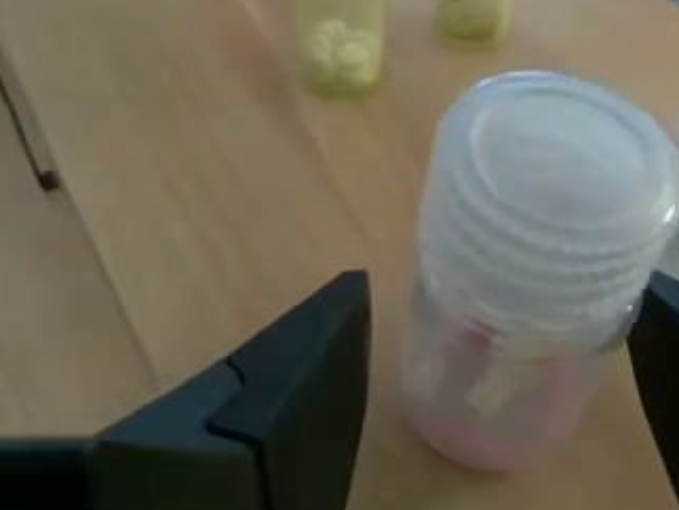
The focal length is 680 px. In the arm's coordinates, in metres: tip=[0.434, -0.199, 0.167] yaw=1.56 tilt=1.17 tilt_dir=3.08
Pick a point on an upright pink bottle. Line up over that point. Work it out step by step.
Upright pink bottle: at (547, 264)
Going straight down, the gripper lands at: (508, 296)
Offset right in the picture: about -0.001 m
Offset up in the picture: about -0.013 m (as if seen from straight overhead; perspective puts the point's pixel above the landing spot)
Picture right, in the arm's axes = (cos(yaw), sin(yaw)) = (cos(1.56), sin(1.56)) = (0.011, 1.000)
Picture up, in the arm's axes = (-sin(yaw), cos(yaw)) = (-1.000, 0.011)
Move = offset right * picture right + offset up * picture up = -0.001 * (0.011, 1.000) + (-0.013) * (-1.000, 0.011) = (0.013, -0.001) m
Target = tip + move = (0.434, -0.199) + (0.013, -0.001) = (0.447, -0.200) m
Length of the move = sqrt(0.013^2 + (-0.001)^2) = 0.013 m
Lined up already (within 0.02 m)? 0.013 < 0.02, so yes
